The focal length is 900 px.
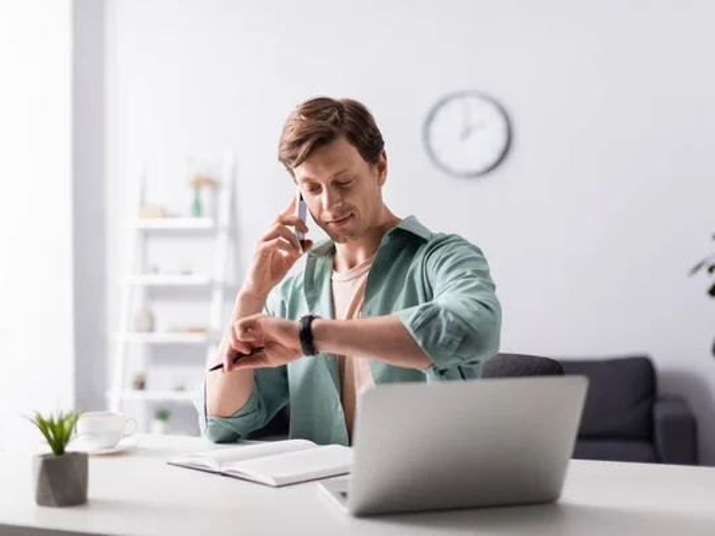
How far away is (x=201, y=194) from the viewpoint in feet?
15.0

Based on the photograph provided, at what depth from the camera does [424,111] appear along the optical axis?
425 centimetres

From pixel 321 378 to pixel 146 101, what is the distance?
3.37m

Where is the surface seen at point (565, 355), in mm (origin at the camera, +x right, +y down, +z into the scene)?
(931, 393, 4034)

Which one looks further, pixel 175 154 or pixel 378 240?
pixel 175 154

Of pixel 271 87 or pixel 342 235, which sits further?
pixel 271 87

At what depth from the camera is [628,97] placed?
3979 millimetres

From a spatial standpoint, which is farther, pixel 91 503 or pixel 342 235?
pixel 342 235

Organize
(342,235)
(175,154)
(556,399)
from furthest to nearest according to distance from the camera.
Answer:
(175,154), (342,235), (556,399)

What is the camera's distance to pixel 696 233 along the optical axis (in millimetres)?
3879

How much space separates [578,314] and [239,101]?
1974mm

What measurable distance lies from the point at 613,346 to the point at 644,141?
3.00ft

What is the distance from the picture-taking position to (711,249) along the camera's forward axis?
3.84m

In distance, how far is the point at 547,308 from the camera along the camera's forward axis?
4.07 metres

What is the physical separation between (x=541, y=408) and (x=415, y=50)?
11.3 feet

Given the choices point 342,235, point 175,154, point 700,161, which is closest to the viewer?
point 342,235

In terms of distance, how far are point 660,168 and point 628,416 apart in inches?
43.3

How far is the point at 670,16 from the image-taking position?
3913 mm

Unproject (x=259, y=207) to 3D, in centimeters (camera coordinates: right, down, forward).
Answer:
(-49, -30, 451)

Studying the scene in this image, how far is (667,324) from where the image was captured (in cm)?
390

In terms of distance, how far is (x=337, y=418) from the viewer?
1664 millimetres

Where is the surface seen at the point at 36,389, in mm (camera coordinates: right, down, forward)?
(-1567, 594, 4429)

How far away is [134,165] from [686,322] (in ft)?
9.23
